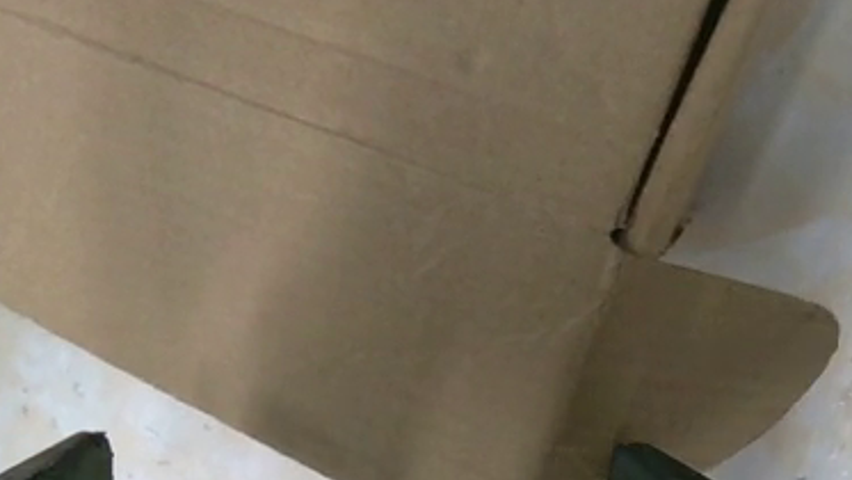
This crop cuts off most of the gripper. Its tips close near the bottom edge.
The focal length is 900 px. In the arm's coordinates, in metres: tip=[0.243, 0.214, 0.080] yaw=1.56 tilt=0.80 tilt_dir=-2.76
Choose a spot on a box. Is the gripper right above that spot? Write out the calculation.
Box: pixel (238, 90)
Where the gripper would land: (367, 455)
Gap right in the picture ≈ -0.021 m
Gap up in the picture ≈ 0.062 m
Picture right, in the arm's axes = (cos(yaw), sin(yaw)) = (cos(1.56), sin(1.56)) = (0.011, 1.000)
Picture up, in the arm's axes = (-sin(yaw), cos(yaw)) = (-1.000, 0.011)
Move = gap right × picture right + gap up × picture up = -0.021 × (0.011, 1.000) + 0.062 × (-1.000, 0.011) = (-0.062, -0.020) m
Target = tip + move = (0.243, 0.214) + (-0.062, -0.020) = (0.181, 0.194) m
Distance to move = √((-0.062)² + (-0.020)²) = 0.065 m
Lined up (within 0.02 m)? 0.065 ≥ 0.02, so no
